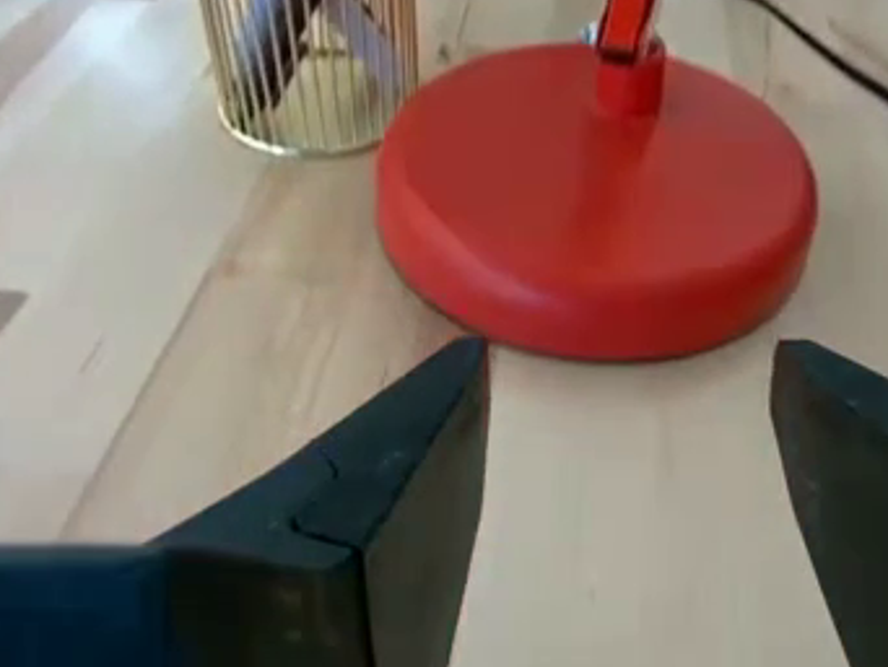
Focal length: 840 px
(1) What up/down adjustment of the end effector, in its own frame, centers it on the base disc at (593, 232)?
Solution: down by 3.1cm
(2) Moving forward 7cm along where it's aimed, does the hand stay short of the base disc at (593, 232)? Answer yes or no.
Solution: yes
